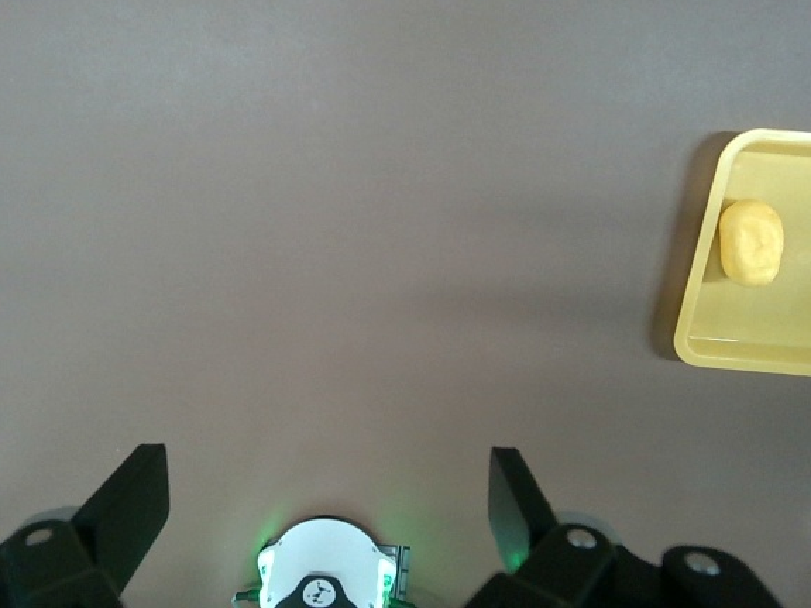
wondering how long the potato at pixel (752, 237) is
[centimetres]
9 cm

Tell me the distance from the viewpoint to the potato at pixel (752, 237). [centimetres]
55 cm

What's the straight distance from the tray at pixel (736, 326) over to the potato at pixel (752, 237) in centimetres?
12 cm

